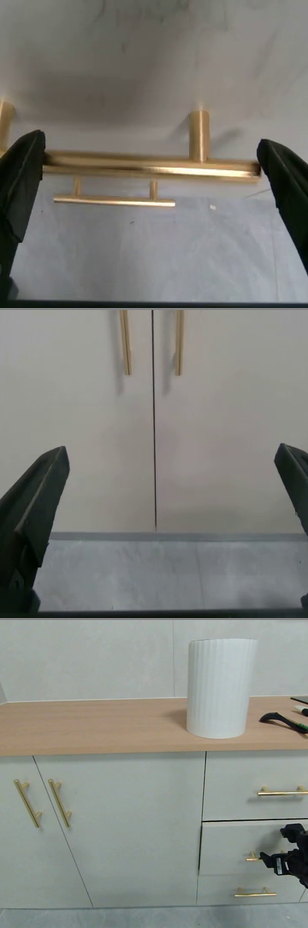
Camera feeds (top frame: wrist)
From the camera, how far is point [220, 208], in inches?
21.0 in
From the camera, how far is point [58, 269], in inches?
20.0 in
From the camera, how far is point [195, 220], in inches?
21.0 in
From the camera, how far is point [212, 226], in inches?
21.1 in
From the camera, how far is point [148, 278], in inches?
20.5 in
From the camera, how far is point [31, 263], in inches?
19.8 in
